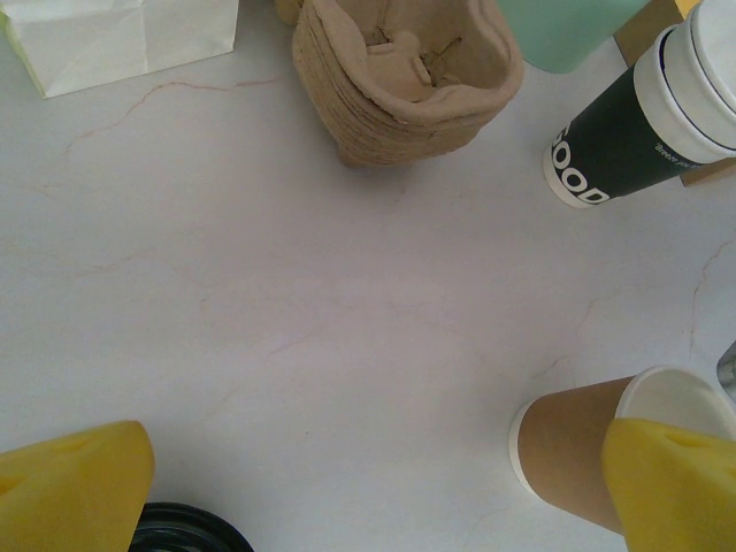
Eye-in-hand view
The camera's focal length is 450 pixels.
**Need depth of the point at 290,360 from the camera.**
roughly 24 cm

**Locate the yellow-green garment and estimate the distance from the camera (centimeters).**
not found

**Which is closer: the point at 120,374, the round black lid?**
the round black lid

**Give the pixel coordinates of the brown cup.**
569,449

